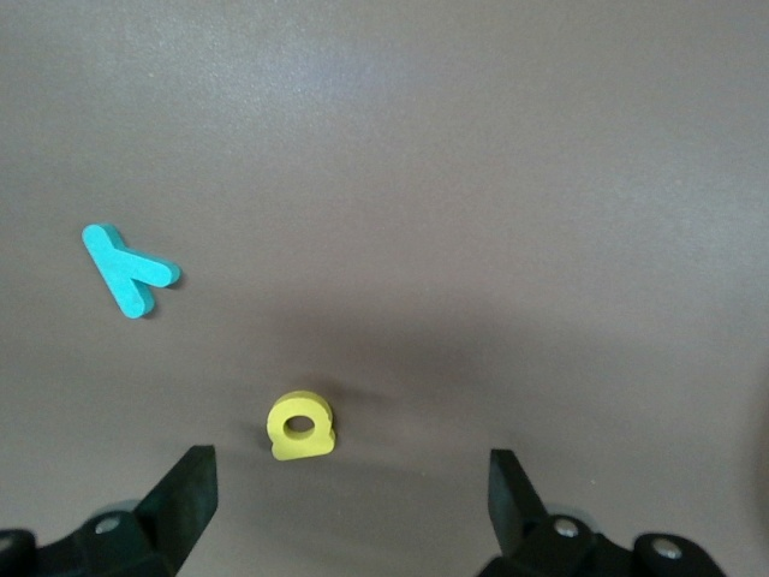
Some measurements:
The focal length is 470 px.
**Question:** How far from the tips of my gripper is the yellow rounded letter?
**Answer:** 1.3 inches

